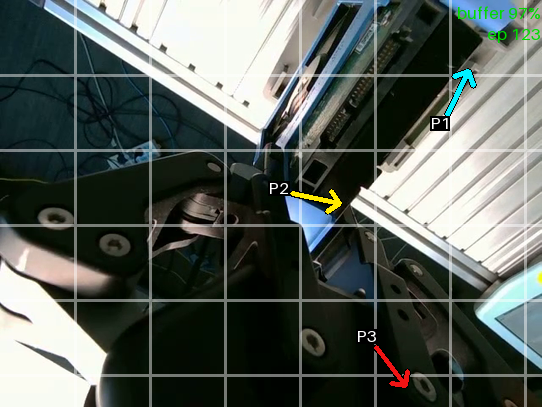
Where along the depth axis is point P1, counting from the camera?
Looking through the camera, point P1 is about 36.6 centimetres away.

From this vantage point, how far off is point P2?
Point P2 lies at roughly 14.0 centimetres from the camera.

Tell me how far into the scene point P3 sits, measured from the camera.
The estimated depth of point P3 from the camera is 7.1 centimetres.

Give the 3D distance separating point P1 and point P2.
A straight line from point P1 to point P2 would be 33.0 centimetres long.

